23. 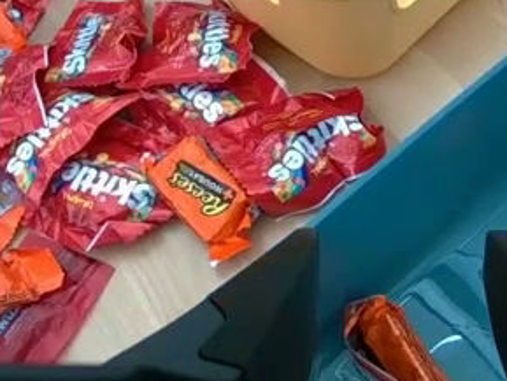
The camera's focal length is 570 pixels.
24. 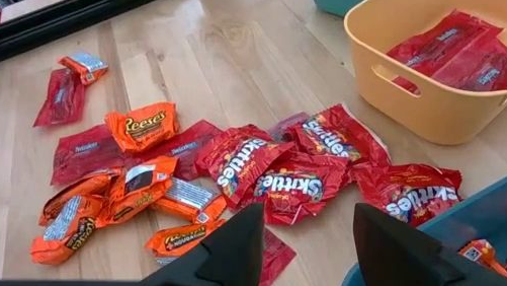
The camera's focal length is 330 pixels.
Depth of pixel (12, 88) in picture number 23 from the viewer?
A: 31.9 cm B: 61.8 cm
A: 31.9 cm
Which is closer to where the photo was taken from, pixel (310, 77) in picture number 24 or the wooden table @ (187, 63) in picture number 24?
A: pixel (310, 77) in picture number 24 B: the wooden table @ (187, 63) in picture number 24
A: pixel (310, 77) in picture number 24
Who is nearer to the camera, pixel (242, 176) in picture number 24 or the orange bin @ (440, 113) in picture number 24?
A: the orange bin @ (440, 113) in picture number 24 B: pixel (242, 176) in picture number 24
A: the orange bin @ (440, 113) in picture number 24
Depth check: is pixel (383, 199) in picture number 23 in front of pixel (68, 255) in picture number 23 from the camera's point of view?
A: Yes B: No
A: Yes
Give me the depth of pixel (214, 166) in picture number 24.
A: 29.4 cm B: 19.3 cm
A: 29.4 cm
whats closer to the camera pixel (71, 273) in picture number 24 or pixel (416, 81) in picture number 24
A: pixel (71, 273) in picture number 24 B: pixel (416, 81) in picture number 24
B: pixel (416, 81) in picture number 24
